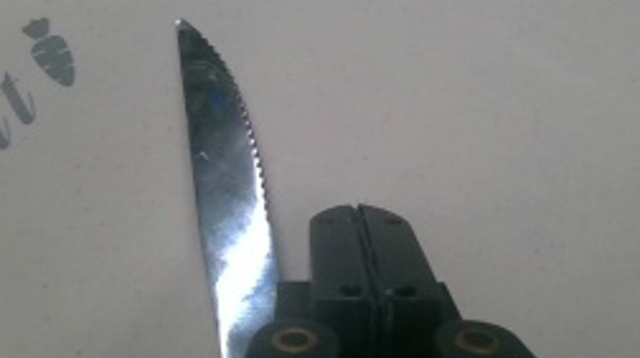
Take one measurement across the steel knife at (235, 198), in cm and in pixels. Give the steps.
Physical span ≈ 1.6 cm
Edges: (195, 205), (266, 194)
Span in the image = √((266 - 195)² + (205 - 194)²) = 72 px
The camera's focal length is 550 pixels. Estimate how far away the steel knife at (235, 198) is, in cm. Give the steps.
Distance from the camera = focal length · physical span / span in the image = 550 · 1.6 / 72 = 12.2 cm
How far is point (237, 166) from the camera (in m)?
0.125
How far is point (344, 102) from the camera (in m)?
0.132
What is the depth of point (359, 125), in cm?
13.0
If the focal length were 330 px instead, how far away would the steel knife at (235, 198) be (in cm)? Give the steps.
Distance from the camera = focal length · physical span / span in the image = 330 · 1.6 / 72 = 7.3 cm
